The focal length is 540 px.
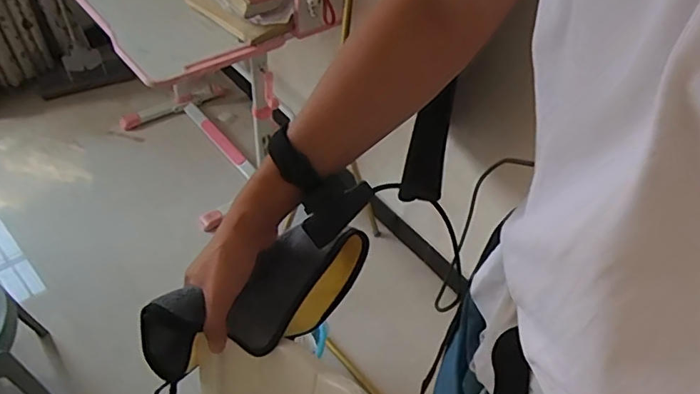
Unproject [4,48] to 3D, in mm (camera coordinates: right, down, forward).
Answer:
(-1334, -569, 2136)

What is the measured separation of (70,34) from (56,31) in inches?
2.22

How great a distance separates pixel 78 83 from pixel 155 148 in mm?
454

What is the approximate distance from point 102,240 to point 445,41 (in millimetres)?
2155

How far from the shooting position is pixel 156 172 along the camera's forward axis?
228.0 cm

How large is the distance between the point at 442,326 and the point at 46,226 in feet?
4.93

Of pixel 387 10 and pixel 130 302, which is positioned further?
pixel 130 302

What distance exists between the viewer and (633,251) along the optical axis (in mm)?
237

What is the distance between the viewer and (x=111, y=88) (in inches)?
94.28

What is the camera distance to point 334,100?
17.00 inches

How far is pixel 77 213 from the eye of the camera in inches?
81.50

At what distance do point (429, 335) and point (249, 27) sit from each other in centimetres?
118.5

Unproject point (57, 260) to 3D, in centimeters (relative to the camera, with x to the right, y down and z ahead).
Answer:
(-114.6, 25.0, 211.8)

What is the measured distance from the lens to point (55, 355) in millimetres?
1485

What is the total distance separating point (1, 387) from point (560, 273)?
1444mm

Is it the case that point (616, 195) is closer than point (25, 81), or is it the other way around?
point (616, 195)

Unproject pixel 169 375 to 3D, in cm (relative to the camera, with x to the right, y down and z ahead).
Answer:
(-18.3, 18.2, 54.0)

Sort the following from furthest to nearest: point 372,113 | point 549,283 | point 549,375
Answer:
point 372,113, point 549,375, point 549,283

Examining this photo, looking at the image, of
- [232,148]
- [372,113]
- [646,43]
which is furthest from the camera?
[232,148]

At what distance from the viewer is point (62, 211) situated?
2.03 metres

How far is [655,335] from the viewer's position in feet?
0.84

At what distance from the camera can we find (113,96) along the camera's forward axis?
2.38 m

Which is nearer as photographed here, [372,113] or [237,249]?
[372,113]
